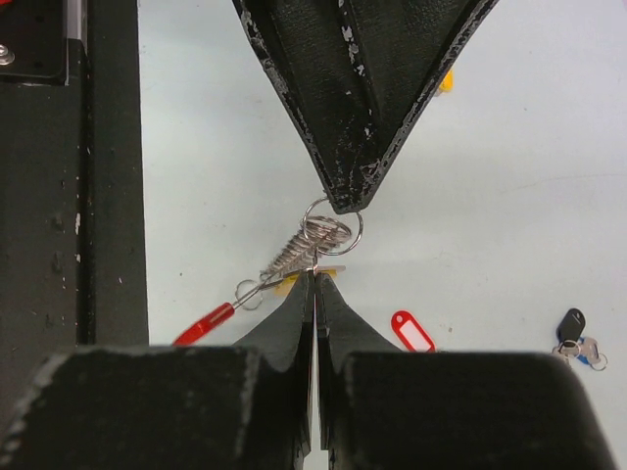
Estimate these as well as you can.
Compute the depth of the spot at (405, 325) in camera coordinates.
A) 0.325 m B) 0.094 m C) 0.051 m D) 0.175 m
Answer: A
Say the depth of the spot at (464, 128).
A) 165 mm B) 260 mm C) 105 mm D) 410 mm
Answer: D
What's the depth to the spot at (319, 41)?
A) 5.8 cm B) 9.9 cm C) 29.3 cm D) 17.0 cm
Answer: B
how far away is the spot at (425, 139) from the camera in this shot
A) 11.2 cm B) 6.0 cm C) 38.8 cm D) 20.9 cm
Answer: C
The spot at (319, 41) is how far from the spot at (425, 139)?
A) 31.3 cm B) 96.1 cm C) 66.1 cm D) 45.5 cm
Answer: A
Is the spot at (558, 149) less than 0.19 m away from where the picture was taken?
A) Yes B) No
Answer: B
